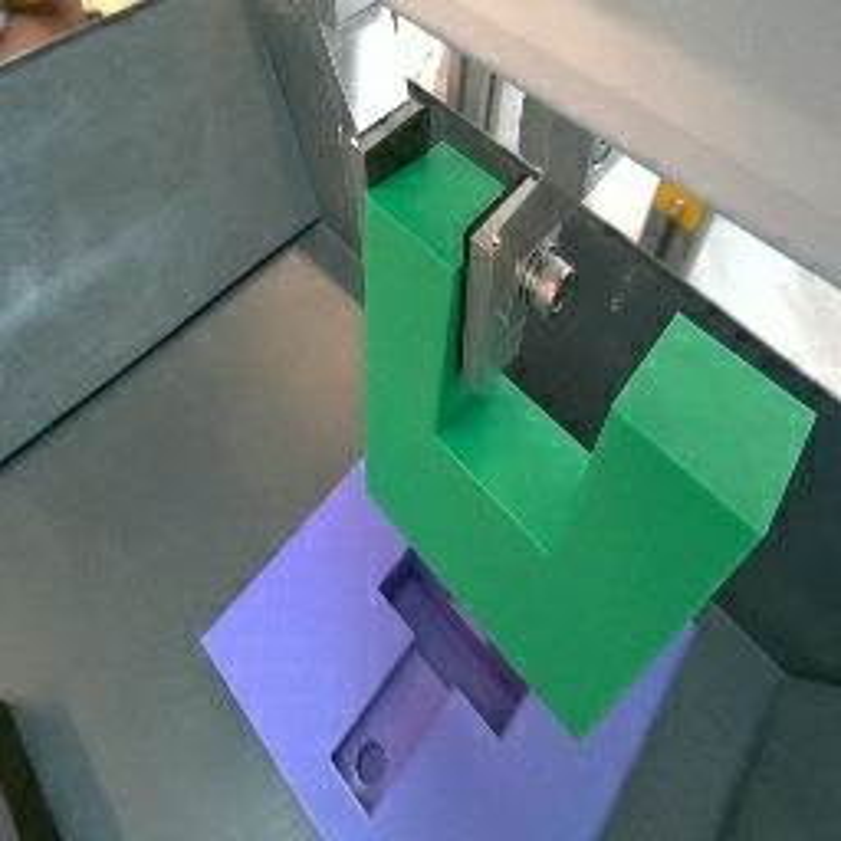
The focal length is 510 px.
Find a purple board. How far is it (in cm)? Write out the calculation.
Pixel: (382, 704)
Edge pixels: (239, 600), (618, 788)
Size in pixels = sqrt((618 - 239)^2 + (788 - 600)^2) = 423 px
Physical size ≈ 24.8 cm
Distance = focal length * physical size / size in pixels = 510 * 24.8 / 423 = 29.9 cm
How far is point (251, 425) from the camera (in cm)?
46.0
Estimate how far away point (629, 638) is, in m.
0.126
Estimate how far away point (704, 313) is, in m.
0.338
